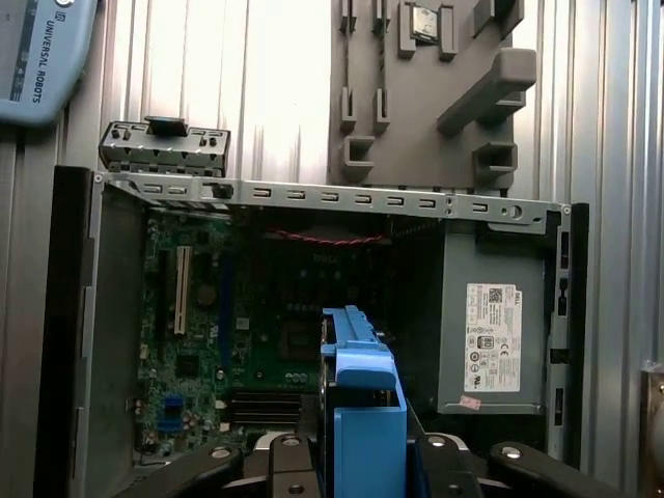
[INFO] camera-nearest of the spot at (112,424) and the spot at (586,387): The spot at (112,424).
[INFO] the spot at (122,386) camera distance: 0.376 metres.
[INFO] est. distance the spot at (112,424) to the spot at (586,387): 0.502 metres.
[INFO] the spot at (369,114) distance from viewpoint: 0.443 metres.
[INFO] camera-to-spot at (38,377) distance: 0.409 metres.
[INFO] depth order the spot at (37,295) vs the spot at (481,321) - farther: The spot at (37,295).
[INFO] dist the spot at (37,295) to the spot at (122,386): 0.136 metres.
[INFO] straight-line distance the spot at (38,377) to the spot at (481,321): 0.426 metres.
